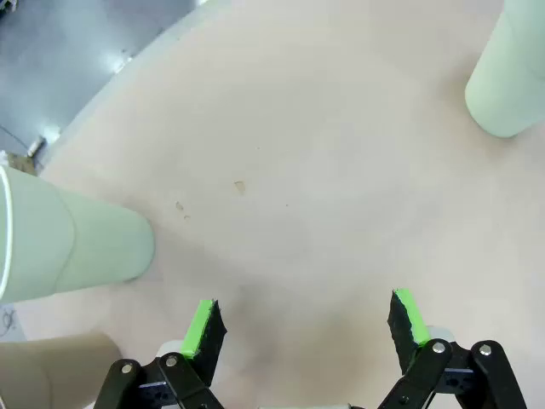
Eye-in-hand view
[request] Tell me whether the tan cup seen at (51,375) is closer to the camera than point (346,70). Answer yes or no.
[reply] yes
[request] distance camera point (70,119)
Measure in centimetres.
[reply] 153.6 cm
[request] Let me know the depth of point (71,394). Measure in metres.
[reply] 0.188 m
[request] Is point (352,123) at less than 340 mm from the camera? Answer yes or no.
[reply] yes
